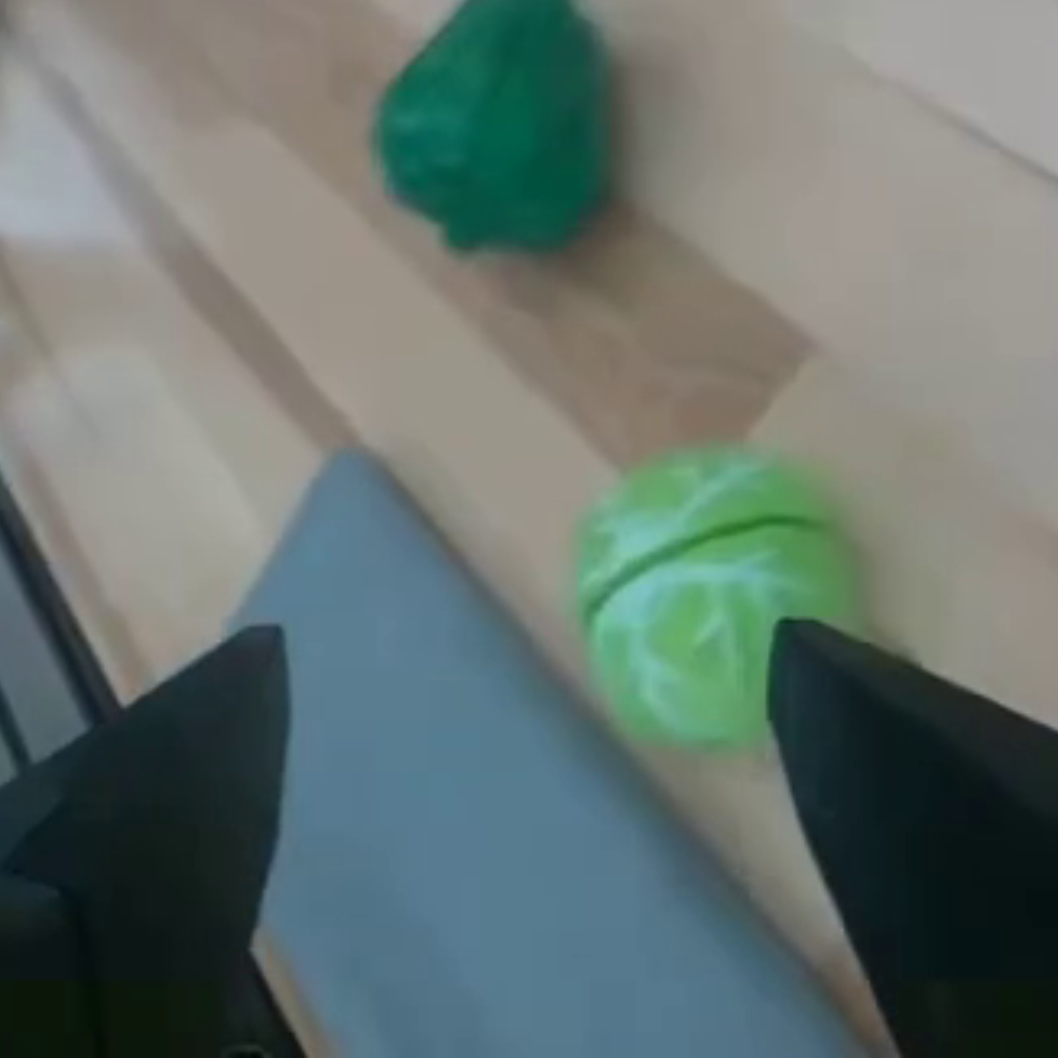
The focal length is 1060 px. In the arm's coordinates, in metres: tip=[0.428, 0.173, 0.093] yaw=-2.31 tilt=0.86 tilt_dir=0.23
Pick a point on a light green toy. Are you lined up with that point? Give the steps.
Light green toy: pixel (709, 592)
Going straight down, the gripper lands at: (904, 623)
Gap right in the image: about -0.015 m
Gap up in the image: about 0.006 m
Image right, in the arm's axes = (cos(yaw), sin(yaw)) = (cos(-2.31), sin(-2.31)) = (-0.674, -0.739)
Image up, in the arm's axes = (-sin(yaw), cos(yaw)) = (0.739, -0.674)
Move = gap right * image right + gap up * image up = -0.015 * (-0.674, -0.739) + 0.006 * (0.739, -0.674) = (0.015, 0.007) m
Target = tip + move = (0.428, 0.173) + (0.015, 0.007) = (0.443, 0.180) m
Distance to move = sqrt(0.015^2 + 0.007^2) = 0.017 m
Lined up (within 0.02 m)? 0.017 < 0.02, so yes
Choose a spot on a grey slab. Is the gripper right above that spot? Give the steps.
Grey slab: pixel (494, 799)
Going straight down, the gripper lands at: (904, 623)
Gap right in the image: about -0.084 m
Gap up in the image: about -0.041 m
Image right, in the arm's axes = (cos(yaw), sin(yaw)) = (cos(-2.31), sin(-2.31)) = (-0.674, -0.739)
Image up, in the arm's axes = (-sin(yaw), cos(yaw)) = (0.739, -0.674)
Move = gap right * image right + gap up * image up = -0.084 * (-0.674, -0.739) + (-0.041) * (0.739, -0.674) = (0.026, 0.090) m
Target = tip + move = (0.428, 0.173) + (0.026, 0.090) = (0.454, 0.263) m
Distance to move = sqrt(0.026^2 + 0.090^2) = 0.094 m
Lined up (within 0.02 m)? 0.094 >= 0.02, so no
